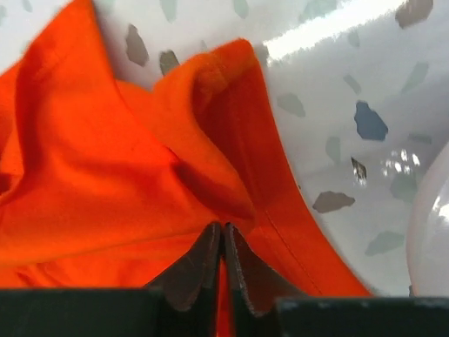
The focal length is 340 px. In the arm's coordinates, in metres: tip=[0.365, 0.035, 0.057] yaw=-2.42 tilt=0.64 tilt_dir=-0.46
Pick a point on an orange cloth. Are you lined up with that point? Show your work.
Orange cloth: pixel (84, 178)
Going straight down, the gripper lands at: (239, 208)
Gap right in the image ≈ -0.091 m
Gap up in the image ≈ 0.011 m
Image right, in the arm's axes = (cos(yaw), sin(yaw)) = (cos(-2.42), sin(-2.42)) = (-0.751, -0.661)
Image up, in the arm's axes = (-sin(yaw), cos(yaw)) = (0.661, -0.751)
Move = gap right * image right + gap up * image up = -0.091 * (-0.751, -0.661) + 0.011 * (0.661, -0.751) = (0.076, 0.052) m
Target = tip + move = (0.365, 0.035) + (0.076, 0.052) = (0.441, 0.087) m
Distance to move = sqrt(0.076^2 + 0.052^2) = 0.092 m
Lined up (within 0.02 m)? 0.092 >= 0.02, so no
